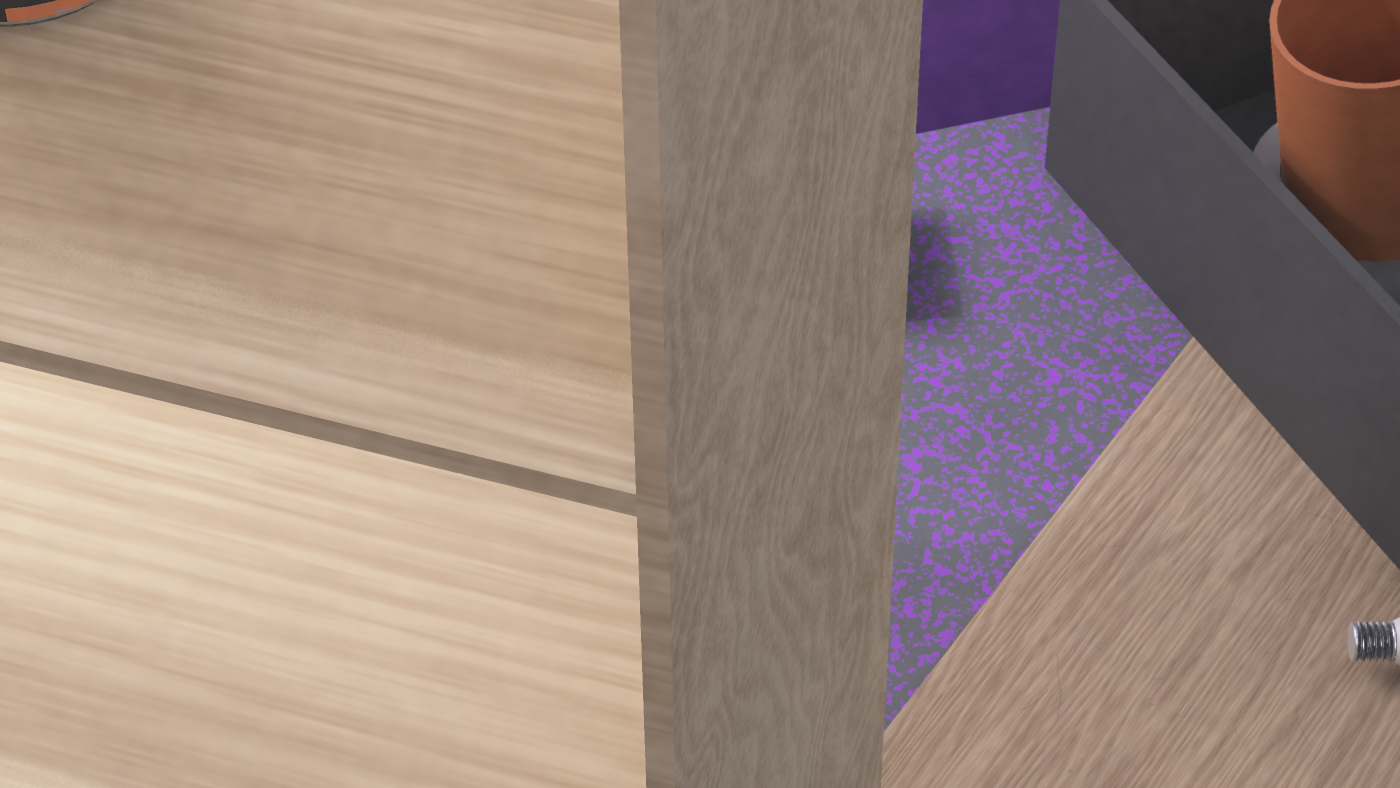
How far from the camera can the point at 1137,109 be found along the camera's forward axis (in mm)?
1425

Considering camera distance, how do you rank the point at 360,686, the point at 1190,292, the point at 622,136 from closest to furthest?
1. the point at 622,136
2. the point at 360,686
3. the point at 1190,292

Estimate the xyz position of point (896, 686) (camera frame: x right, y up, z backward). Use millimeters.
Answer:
(81, -120, -1317)

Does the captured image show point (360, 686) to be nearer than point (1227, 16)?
Yes

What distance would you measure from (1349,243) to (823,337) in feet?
1.85

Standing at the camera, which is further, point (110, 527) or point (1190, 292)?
point (1190, 292)

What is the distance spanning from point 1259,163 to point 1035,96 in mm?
454

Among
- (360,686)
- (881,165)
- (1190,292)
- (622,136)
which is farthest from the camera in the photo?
(1190,292)

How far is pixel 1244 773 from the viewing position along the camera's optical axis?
1.28m

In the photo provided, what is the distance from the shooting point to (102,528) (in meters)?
1.06

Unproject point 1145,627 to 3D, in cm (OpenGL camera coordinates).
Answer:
(18.6, -9.7, -133.4)

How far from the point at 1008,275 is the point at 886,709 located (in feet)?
0.86

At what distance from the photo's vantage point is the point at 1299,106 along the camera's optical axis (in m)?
1.36

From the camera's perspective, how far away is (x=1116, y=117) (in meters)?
1.45

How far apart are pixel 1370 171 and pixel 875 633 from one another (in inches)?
15.12

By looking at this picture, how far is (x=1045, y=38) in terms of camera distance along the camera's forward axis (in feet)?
5.81

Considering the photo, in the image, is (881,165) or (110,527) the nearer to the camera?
(881,165)

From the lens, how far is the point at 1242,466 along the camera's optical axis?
1396 mm

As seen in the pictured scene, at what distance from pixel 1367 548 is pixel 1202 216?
16.3cm

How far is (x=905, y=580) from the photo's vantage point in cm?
135.6

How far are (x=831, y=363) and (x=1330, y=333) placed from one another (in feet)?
1.57

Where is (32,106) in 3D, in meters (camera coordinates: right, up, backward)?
(-0.179, 0.077, -0.860)

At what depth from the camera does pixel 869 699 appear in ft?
3.69
